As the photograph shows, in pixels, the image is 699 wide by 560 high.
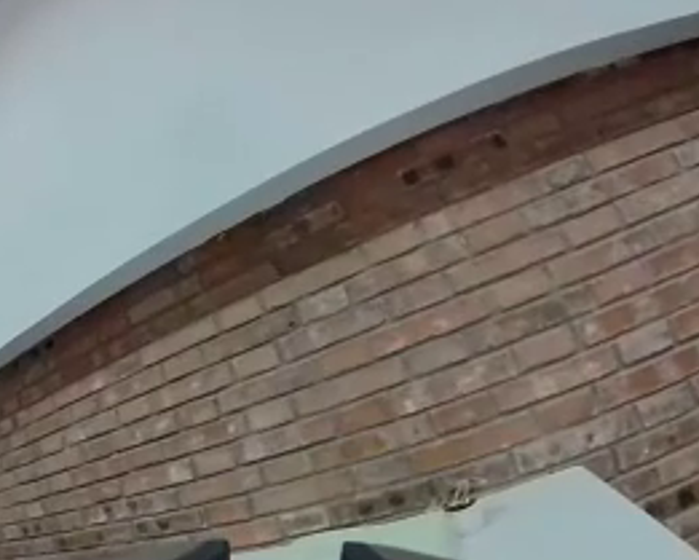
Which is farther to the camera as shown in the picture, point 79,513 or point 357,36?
point 79,513

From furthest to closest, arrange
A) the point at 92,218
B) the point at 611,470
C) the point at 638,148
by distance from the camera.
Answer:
1. the point at 92,218
2. the point at 638,148
3. the point at 611,470

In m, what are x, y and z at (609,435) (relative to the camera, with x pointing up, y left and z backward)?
(-0.259, -0.477, -0.648)

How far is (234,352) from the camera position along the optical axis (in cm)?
84.2

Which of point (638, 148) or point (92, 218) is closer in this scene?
point (638, 148)

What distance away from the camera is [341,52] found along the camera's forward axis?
2.494 feet

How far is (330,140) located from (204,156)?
0.262 meters

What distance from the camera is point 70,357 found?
95.2 cm

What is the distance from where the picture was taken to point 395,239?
0.818 m

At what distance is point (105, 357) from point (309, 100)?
0.796m

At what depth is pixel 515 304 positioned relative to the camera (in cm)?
74.0

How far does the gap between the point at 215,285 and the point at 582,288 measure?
752mm

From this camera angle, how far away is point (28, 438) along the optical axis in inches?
37.03

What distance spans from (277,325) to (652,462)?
0.774 metres

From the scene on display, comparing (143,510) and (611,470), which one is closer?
(611,470)

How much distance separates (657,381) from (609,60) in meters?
0.619

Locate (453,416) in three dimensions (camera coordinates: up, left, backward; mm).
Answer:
(-246, -198, -717)

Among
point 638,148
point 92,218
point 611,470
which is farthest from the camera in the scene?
point 92,218

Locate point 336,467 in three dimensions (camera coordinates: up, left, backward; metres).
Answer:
(-0.366, 0.019, -0.740)

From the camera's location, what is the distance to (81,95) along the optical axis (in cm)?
92.9

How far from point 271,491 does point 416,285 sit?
0.515m

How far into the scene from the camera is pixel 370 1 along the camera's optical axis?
2.528 ft

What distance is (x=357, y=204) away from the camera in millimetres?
852
